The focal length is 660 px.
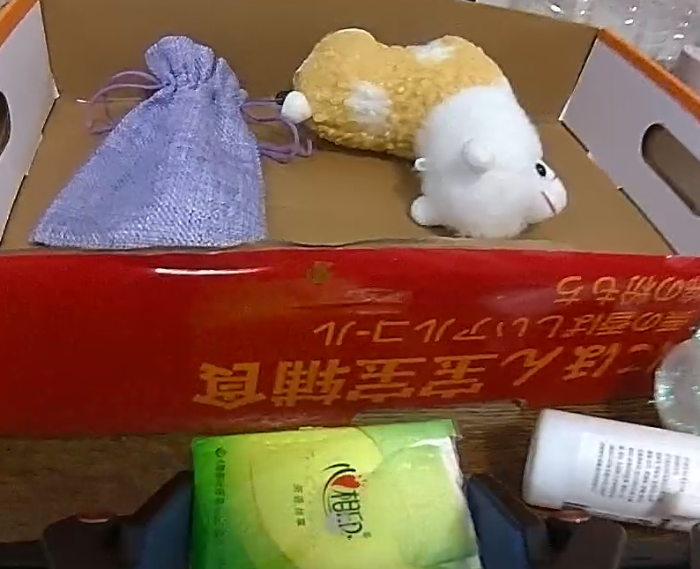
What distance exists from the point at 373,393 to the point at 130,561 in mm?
105

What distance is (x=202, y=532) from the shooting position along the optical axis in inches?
5.09

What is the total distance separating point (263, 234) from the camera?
25.5cm

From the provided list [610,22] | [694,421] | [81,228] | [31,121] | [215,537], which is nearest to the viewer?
[215,537]

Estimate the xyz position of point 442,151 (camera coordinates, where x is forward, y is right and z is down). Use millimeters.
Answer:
(267, 38, -55)

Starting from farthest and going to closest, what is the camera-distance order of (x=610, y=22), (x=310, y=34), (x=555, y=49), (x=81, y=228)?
1. (x=610, y=22)
2. (x=555, y=49)
3. (x=310, y=34)
4. (x=81, y=228)

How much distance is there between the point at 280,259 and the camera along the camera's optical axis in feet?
0.480

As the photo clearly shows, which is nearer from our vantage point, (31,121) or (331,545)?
(331,545)

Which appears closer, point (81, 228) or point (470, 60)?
point (81, 228)

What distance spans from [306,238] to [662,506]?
0.167 metres

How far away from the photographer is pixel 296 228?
26.9 centimetres

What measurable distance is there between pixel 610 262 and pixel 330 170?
167 millimetres

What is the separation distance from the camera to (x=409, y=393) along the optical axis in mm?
191

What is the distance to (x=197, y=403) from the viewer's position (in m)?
0.176

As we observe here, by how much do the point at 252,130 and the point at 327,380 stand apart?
0.576ft

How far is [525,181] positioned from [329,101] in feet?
0.315

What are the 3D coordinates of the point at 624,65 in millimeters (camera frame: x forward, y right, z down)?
(342, 158, -127)

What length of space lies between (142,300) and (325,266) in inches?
1.67

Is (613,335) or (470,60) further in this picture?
(470,60)

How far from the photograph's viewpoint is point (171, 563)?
0.368ft

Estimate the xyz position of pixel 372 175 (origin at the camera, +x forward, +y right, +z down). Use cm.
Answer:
(30.9, 1.1, -5.1)

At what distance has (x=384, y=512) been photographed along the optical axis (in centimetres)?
13.6

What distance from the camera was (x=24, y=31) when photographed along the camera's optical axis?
0.266 meters
